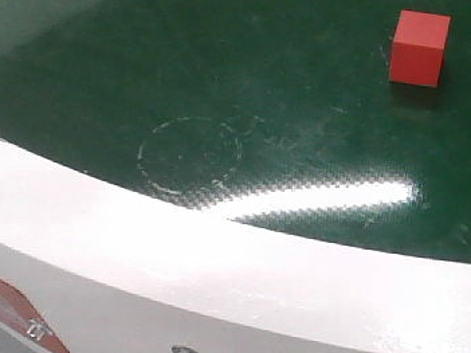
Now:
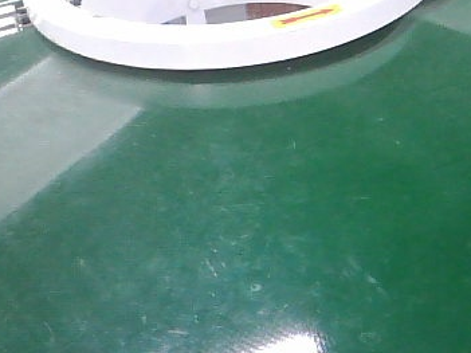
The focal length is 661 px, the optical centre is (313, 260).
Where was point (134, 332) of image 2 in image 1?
[296, 98]
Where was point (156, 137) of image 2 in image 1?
out of view
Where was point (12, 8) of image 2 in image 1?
out of view
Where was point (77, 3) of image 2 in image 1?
out of view
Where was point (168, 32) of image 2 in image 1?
out of view
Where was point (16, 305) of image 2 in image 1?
[186, 44]
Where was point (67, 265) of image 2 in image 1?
[240, 17]
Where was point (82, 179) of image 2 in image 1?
out of view
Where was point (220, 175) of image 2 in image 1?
out of view
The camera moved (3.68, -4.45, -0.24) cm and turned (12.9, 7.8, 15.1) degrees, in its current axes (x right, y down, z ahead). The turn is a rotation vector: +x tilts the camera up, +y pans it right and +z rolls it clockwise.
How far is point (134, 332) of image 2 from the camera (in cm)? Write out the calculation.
Match in image 1: (296, 98)
Lens distortion: small
Corrected for the turn = (296, 98) rotated by (-12.9, -7.8, -15.1) degrees = (185, 269)
Shift in y = 269 - 332 = -63 px
Pixels from centre = 269 - 260 = 9 px
Depth = (focal length × move down - pixels from centre × move ahead) / shift = (661 × (-4.45) - 9 × (-0.24)) / (-63) = (-2941.45 - (-2.16)) / (-63) = -2939.29 / (-63) = 46.7 cm
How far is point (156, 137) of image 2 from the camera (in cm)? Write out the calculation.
Match in image 1: out of view, so can't triangulate
Estimated depth ≈ 64.8 cm
